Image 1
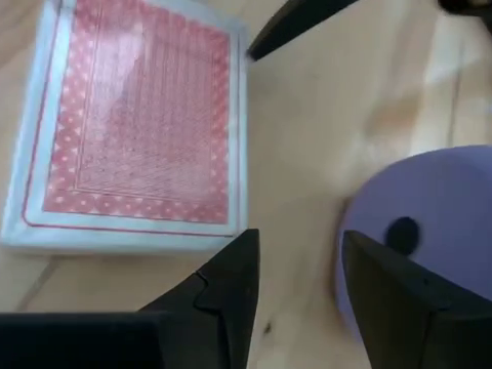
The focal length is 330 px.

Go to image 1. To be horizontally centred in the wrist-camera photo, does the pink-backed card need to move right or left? right
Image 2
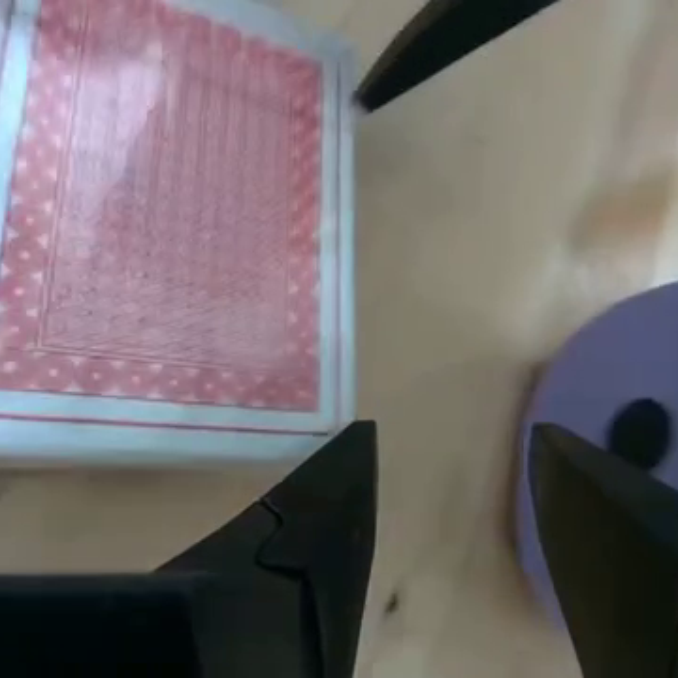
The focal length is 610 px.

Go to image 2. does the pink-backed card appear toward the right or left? left
